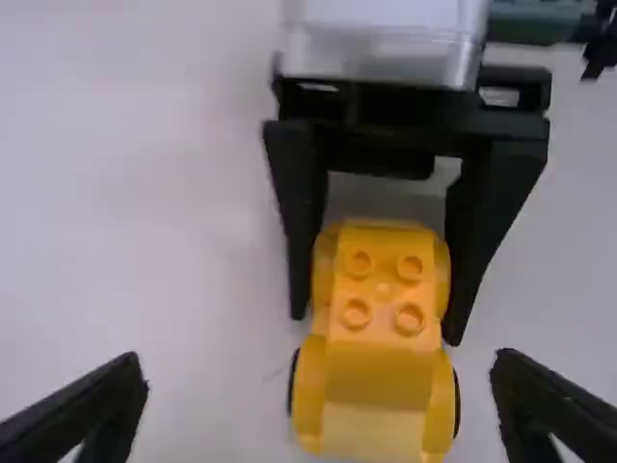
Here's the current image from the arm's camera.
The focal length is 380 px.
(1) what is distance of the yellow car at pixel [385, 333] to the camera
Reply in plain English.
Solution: 0.12 m, roughly.
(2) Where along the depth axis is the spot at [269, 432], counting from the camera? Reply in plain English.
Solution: Estimated at 0.16 m.
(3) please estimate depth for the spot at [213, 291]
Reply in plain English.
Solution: Approximately 0.19 m.
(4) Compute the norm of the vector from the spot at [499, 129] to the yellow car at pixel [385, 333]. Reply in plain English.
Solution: Somewhere around 0.08 m.
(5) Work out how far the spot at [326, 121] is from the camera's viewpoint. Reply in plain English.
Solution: Its depth is about 0.14 m.
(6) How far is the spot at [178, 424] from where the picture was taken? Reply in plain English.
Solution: Depth: 0.16 m.
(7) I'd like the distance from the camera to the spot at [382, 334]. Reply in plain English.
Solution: 0.12 m, roughly.
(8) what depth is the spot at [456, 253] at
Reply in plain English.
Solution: Its depth is about 0.16 m.
